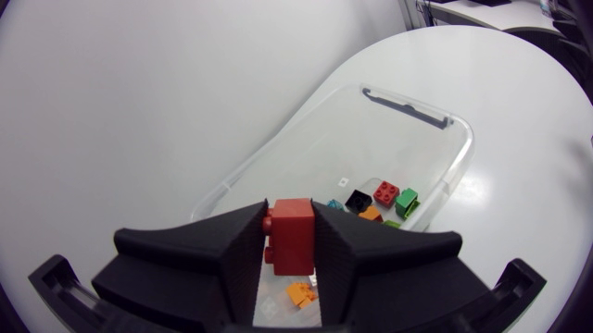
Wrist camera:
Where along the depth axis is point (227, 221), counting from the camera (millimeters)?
68 mm.
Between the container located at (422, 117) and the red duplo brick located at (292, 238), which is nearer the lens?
The red duplo brick.
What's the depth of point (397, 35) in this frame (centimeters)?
66.5 cm.
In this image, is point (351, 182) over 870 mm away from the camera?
No.
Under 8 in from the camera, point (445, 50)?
No.
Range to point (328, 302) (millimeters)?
59 mm.
